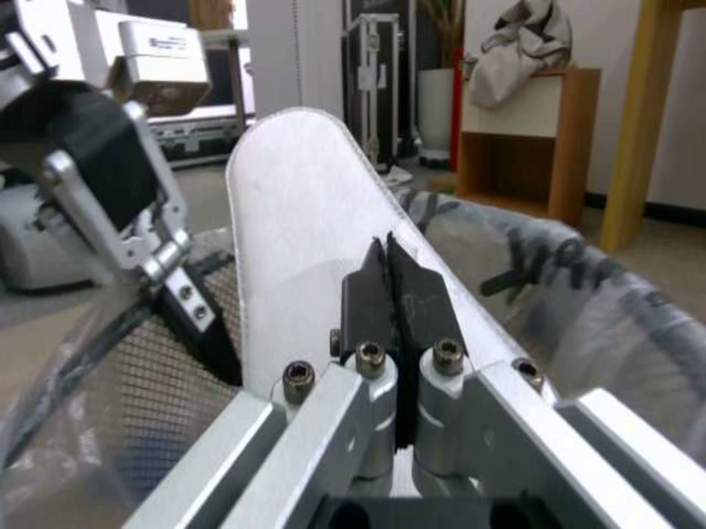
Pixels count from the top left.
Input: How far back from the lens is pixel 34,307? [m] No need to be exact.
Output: About 1.1 metres.
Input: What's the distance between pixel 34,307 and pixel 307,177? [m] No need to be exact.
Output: About 1.3 metres.
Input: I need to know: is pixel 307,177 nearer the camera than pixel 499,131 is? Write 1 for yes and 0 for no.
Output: 1
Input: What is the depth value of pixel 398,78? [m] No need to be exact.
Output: About 2.3 metres.
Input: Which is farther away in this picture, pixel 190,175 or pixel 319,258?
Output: Pixel 190,175.
